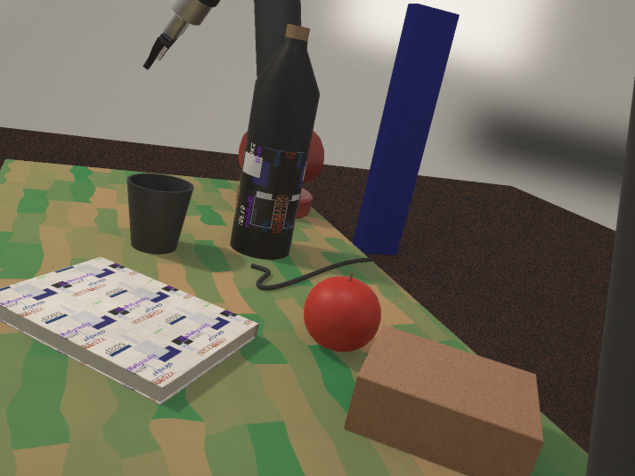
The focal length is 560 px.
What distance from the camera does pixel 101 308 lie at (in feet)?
1.76

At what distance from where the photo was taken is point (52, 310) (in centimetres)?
51.6

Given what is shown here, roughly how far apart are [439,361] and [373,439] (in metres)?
0.09

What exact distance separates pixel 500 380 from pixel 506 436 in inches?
2.79

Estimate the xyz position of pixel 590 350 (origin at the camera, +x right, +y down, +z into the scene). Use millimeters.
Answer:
(1266, 522, 2586)

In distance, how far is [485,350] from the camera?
7.791 feet

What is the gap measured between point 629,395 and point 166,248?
2.053 ft

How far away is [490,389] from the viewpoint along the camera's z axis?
46.6 centimetres

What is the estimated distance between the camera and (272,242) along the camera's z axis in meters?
0.78

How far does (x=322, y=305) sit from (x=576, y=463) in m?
0.26

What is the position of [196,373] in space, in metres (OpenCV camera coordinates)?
(-0.106, 0.118, 0.487)

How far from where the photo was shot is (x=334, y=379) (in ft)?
1.74

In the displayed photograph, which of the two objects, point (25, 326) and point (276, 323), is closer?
point (25, 326)

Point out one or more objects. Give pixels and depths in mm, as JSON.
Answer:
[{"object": "cup", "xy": [157, 211], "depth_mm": 695}, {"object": "book", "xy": [123, 325], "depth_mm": 515}, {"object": "box", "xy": [449, 408], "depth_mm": 428}]

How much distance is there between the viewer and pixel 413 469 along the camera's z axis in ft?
1.42

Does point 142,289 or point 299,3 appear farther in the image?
point 299,3

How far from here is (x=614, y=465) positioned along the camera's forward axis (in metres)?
0.18
